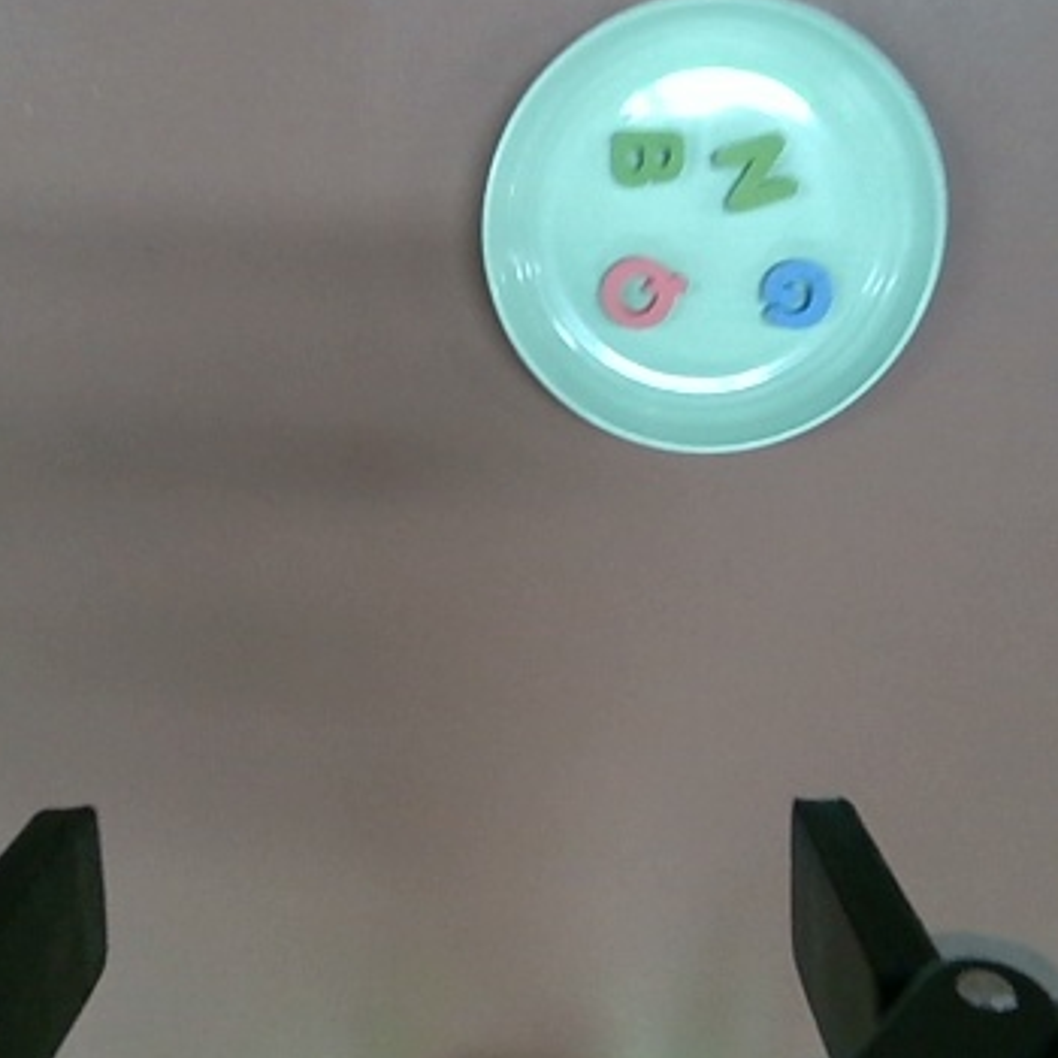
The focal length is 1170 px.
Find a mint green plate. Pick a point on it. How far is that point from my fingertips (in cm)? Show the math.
Where the fingertips would meet: at (446, 823), depth ≈ 16.4 cm
Mint green plate: at (714, 204), depth ≈ 52.1 cm
Ahead = object depth − fingertip depth = 52.1 − 16.4 = 35.7 cm
Right of the fingertips ≈ 9.6 cm
Down from the fingertips ≈ -14.6 cm
Straight-line distance = √(ahead² + right² + down²) = √(35.7² + 9.6² + (-14.6)²) = 39.7 cm
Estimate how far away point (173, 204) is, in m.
0.536
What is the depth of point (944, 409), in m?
0.542
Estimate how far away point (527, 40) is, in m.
0.510
